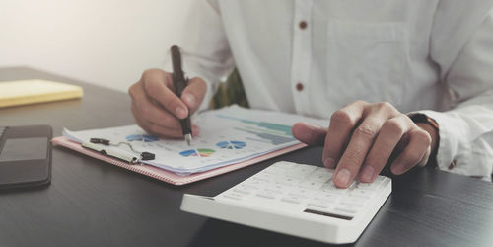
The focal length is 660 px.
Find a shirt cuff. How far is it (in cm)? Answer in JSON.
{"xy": [455, 145], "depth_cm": 66.8}
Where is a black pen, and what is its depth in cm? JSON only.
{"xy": [179, 89], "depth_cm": 74.6}
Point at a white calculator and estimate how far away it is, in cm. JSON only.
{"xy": [296, 203], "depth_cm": 49.1}
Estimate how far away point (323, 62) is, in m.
0.960
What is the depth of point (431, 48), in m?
0.884
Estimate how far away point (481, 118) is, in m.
0.714
